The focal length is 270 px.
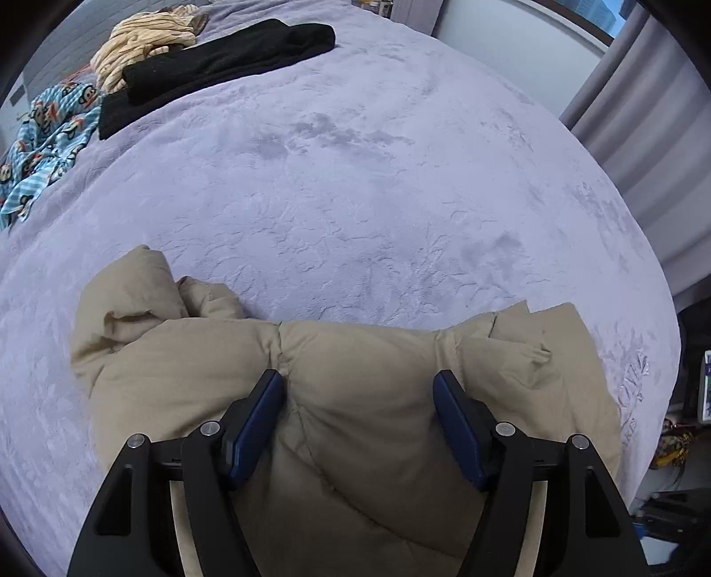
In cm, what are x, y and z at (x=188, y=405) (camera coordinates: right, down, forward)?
(-7.8, 4.8, 10.2)

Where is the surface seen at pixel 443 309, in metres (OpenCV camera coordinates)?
(0.067, 0.006, 0.208)

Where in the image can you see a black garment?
(221, 61)

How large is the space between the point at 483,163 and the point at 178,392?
36.6cm

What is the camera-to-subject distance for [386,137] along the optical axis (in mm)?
275

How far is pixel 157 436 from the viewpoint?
0.291ft

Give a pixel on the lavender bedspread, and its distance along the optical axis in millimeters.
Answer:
(355, 200), 237 millimeters

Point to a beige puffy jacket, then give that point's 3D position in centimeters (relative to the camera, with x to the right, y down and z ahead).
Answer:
(364,351), at (0.3, 2.3, 12.8)

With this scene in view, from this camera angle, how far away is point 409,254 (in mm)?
222

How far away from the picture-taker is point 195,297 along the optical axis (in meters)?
0.16

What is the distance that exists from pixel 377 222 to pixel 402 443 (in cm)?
17.9

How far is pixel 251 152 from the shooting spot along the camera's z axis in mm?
252

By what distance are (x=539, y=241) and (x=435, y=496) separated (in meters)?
0.27

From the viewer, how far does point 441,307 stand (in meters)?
0.21

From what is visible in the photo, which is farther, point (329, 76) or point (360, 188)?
point (329, 76)

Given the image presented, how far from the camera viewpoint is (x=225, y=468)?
6.0cm

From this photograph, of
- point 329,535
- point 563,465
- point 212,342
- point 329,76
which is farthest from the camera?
point 329,76

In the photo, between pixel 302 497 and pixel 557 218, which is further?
pixel 557 218

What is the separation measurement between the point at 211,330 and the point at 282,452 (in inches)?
2.81

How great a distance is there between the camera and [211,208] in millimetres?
220

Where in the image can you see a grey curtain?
[644,132]
